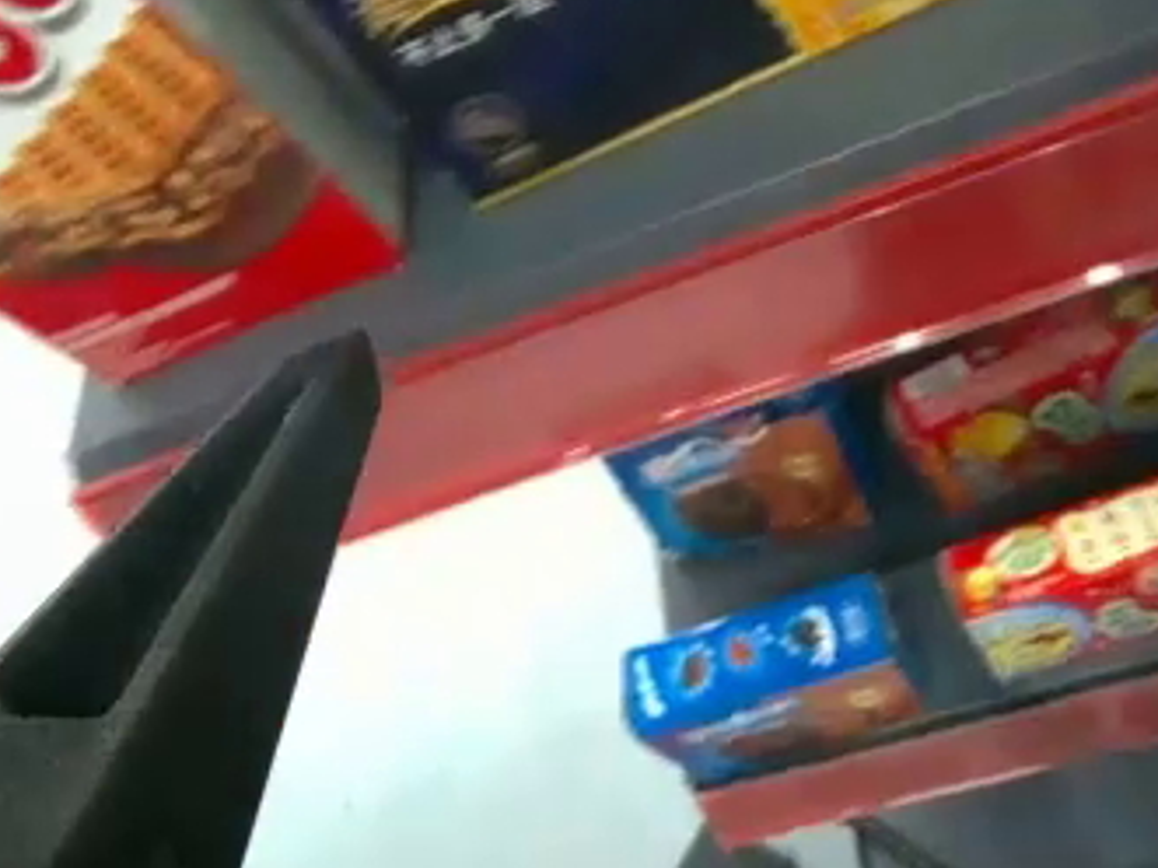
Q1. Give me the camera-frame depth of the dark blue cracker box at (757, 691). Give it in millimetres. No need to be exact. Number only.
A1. 546

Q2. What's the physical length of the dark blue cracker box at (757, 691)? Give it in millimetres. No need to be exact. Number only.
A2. 131

